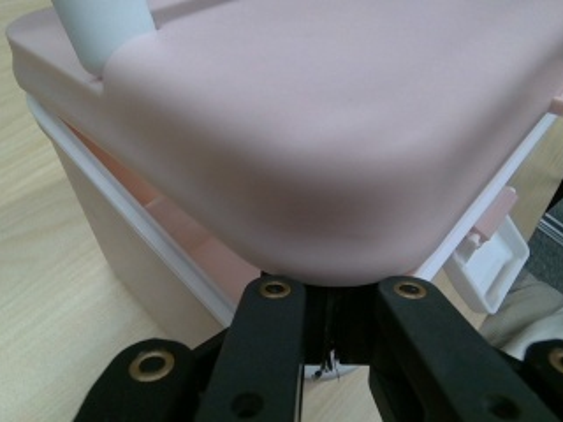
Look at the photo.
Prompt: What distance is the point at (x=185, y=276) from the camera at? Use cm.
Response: 9.4 centimetres

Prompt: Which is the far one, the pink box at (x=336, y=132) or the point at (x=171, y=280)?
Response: The point at (x=171, y=280)

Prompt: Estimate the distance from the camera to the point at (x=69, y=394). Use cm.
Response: 20.0 centimetres

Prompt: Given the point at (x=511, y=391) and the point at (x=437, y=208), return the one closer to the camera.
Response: The point at (x=511, y=391)

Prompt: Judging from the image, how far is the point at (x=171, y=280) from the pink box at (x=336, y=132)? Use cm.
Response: 7.3 centimetres

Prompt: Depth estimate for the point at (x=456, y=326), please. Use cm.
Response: 6.2 centimetres

